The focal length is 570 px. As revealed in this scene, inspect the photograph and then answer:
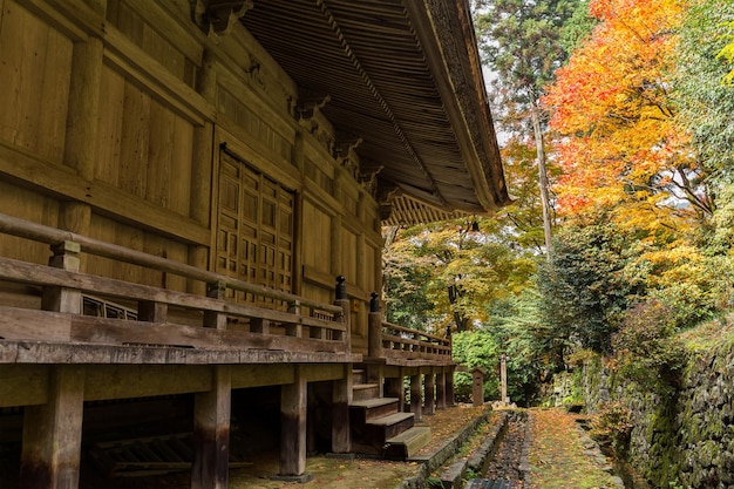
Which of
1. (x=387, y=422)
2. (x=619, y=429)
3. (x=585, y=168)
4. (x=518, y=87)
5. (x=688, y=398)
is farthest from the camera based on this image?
(x=518, y=87)

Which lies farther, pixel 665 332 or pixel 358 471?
pixel 665 332

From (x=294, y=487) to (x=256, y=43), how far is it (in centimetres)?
596

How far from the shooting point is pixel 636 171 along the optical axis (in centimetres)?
1633

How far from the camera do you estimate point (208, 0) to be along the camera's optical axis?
22.8ft

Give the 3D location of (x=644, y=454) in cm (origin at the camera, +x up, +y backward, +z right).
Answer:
(-464, -1266, 614)

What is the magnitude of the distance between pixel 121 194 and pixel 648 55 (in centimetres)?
1548

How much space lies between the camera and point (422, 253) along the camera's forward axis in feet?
87.8

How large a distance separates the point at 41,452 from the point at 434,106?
6681 millimetres

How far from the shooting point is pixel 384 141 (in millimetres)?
11305

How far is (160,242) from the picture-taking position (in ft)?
20.2

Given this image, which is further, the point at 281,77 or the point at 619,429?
the point at 619,429

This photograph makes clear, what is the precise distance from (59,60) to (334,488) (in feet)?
16.5

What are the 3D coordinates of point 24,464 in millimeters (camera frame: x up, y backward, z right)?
(-1322, -3430, -2057)

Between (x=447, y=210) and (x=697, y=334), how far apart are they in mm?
6753

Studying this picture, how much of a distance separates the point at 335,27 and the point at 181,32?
1.82 meters

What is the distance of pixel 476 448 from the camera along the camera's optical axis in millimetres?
11086

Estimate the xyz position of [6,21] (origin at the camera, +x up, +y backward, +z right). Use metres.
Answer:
(1.74, -4.46, -2.81)

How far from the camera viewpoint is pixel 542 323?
65.3 feet

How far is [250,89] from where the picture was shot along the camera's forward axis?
7980mm

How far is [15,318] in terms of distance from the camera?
3168mm

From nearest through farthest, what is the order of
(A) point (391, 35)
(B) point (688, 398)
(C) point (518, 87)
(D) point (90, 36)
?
(D) point (90, 36) < (A) point (391, 35) < (B) point (688, 398) < (C) point (518, 87)

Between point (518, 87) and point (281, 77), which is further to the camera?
point (518, 87)
